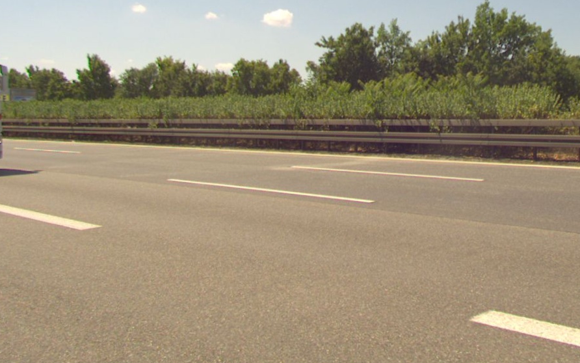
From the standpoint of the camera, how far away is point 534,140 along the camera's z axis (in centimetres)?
1671

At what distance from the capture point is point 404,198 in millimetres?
10975

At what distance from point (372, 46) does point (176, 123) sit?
25.9 meters

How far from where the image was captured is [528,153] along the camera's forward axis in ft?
59.8

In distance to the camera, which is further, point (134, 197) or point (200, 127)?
point (200, 127)

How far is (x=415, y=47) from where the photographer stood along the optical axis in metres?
48.9

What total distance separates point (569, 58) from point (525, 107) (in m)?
23.6

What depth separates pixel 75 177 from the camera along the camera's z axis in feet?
54.5

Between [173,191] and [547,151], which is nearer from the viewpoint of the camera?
[173,191]

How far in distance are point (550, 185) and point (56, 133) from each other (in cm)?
3107

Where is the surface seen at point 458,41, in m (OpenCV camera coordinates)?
(11.63, -9.35, 43.12)

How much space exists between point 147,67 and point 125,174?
60.3m

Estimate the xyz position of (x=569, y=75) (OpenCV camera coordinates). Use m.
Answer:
(17.36, -6.29, 38.05)

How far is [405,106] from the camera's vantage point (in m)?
20.3

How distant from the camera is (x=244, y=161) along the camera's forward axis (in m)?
20.7

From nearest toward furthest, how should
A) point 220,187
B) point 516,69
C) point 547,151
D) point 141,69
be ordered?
point 220,187, point 547,151, point 516,69, point 141,69

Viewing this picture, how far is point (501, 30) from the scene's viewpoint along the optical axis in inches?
1652

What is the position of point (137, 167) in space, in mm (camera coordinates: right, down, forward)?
(-4208, -434, 19234)

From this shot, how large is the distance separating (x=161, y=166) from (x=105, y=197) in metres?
6.82

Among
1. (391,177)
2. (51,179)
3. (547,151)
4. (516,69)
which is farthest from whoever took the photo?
(516,69)

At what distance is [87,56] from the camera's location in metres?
81.4

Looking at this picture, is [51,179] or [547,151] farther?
[547,151]

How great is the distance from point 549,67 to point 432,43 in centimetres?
924
